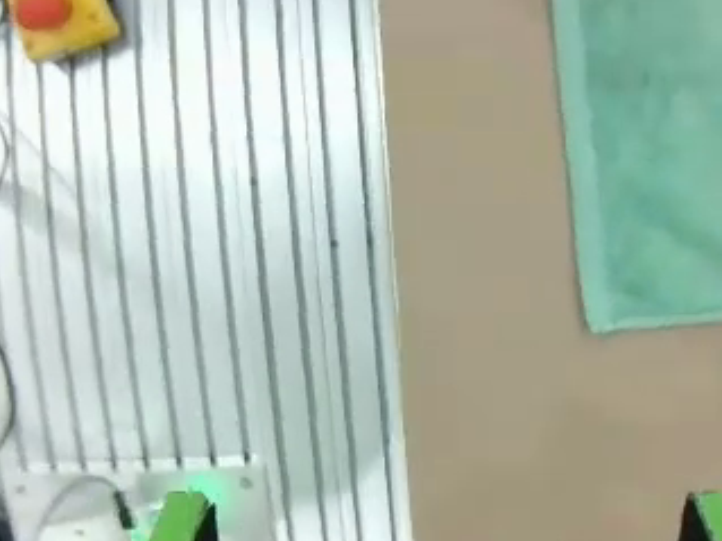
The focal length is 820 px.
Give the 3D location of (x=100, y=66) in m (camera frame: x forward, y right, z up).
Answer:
(0.655, -0.220, 0.170)

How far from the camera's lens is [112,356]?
2.220 feet

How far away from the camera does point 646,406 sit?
0.52m

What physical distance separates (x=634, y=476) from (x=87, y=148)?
1.638ft

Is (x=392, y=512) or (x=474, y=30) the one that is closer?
(x=474, y=30)

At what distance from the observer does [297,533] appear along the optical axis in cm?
68.4

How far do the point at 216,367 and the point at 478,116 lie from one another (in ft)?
1.01

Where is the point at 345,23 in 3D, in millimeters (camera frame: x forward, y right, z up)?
(644, -15, 198)

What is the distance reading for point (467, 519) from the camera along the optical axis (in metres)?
0.53

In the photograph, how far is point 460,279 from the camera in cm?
51.7

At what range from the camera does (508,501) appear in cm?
53.0

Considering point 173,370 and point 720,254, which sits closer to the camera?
point 720,254

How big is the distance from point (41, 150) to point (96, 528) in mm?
320

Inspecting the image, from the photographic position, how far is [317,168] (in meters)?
0.65

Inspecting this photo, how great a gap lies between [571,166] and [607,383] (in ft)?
0.47

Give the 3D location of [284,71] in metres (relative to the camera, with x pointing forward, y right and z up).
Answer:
(0.648, -0.063, 0.160)

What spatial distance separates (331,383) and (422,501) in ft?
0.54

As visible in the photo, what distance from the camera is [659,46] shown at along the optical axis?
498mm

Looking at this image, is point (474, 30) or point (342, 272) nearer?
point (474, 30)

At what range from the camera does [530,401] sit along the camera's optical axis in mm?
523

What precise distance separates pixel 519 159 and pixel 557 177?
27 millimetres
